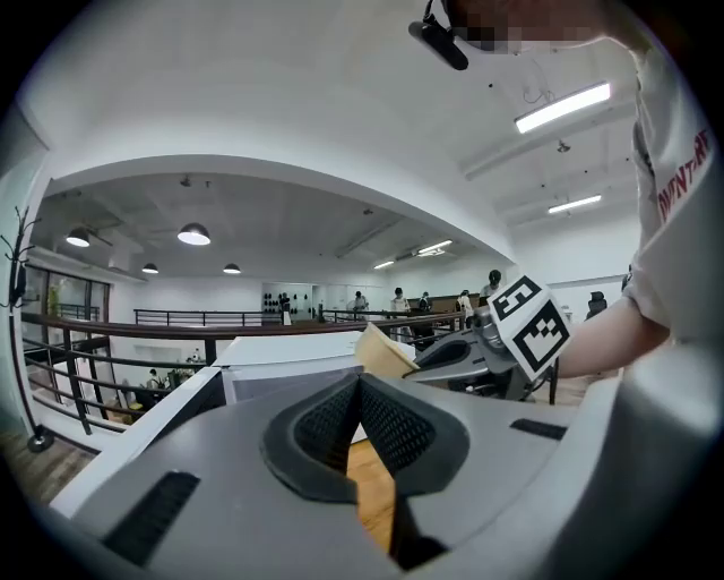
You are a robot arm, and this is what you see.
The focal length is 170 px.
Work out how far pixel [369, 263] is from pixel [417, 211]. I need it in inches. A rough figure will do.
About 176 in
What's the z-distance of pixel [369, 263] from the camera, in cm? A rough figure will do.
About 619 cm
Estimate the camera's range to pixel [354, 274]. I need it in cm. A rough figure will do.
About 624 cm
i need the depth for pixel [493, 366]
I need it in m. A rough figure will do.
About 0.14 m
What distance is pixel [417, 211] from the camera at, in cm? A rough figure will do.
About 173 cm
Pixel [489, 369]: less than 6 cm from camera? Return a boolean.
False
